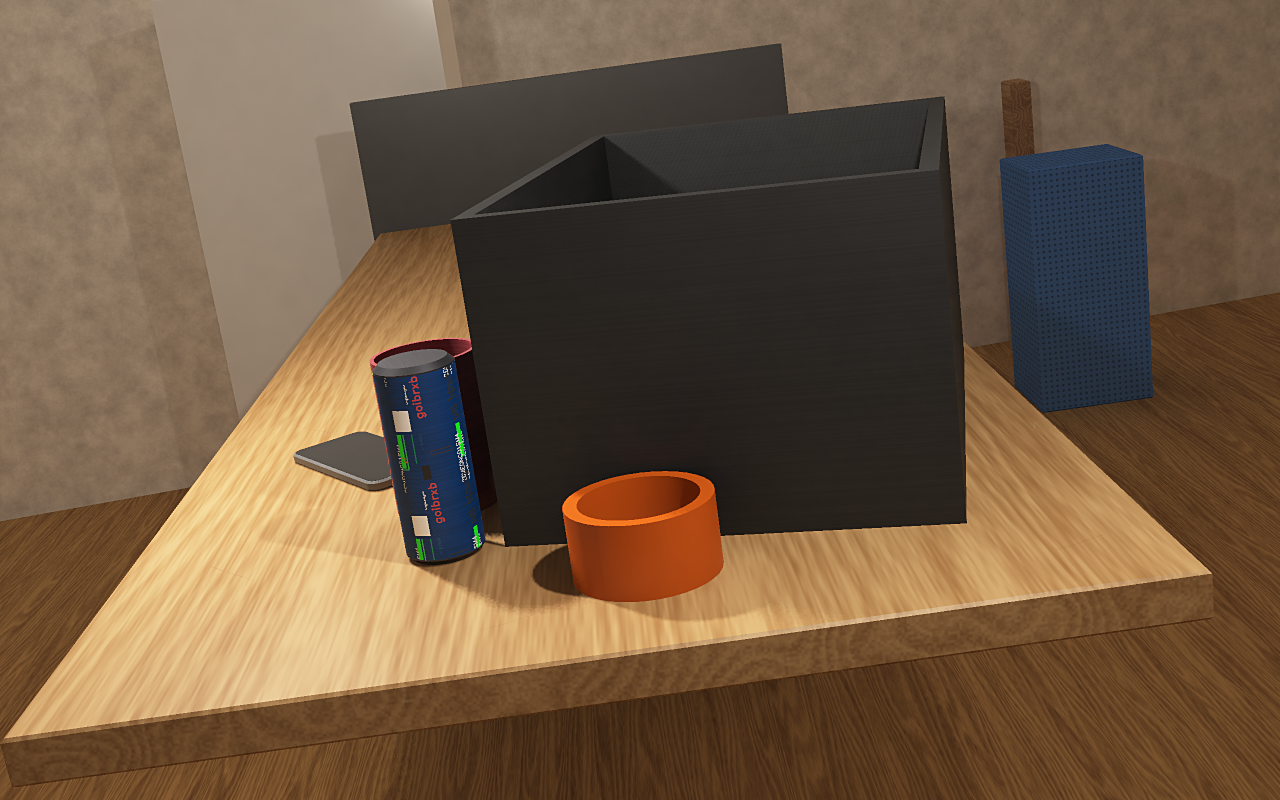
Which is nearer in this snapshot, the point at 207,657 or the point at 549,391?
the point at 207,657

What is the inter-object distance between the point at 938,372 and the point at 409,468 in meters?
0.337

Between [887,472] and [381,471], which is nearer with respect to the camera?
[887,472]

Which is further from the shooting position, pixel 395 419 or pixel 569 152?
pixel 569 152

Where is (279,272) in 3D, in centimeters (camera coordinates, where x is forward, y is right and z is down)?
(287.3, -68.1, -24.1)

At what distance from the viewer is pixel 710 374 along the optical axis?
37.22 inches

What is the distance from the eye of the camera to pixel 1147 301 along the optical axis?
3564 mm

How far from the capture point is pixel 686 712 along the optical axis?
95.41 inches

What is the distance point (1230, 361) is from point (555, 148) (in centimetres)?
216.2

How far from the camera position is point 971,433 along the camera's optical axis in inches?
43.51

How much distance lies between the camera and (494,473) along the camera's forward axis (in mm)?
994

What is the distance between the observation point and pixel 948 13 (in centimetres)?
402.5

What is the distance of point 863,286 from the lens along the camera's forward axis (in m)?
0.910

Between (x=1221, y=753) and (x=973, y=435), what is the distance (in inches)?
48.77

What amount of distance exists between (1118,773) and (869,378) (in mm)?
1376

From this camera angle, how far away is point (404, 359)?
0.979 metres

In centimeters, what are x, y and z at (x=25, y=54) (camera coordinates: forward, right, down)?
(364.7, -147.3, -82.8)
